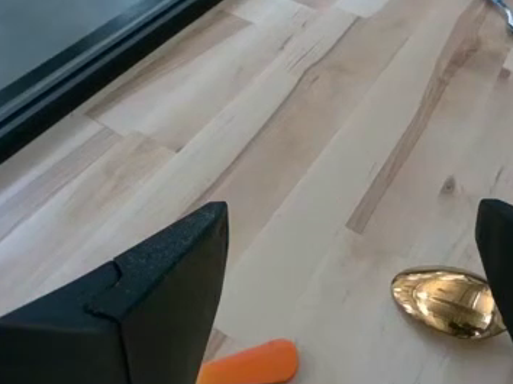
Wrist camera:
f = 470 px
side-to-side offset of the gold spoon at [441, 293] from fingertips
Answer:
6.5 cm to the right
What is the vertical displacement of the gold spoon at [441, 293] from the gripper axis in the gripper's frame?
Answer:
12.2 cm down
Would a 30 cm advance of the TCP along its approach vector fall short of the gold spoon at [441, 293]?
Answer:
nope
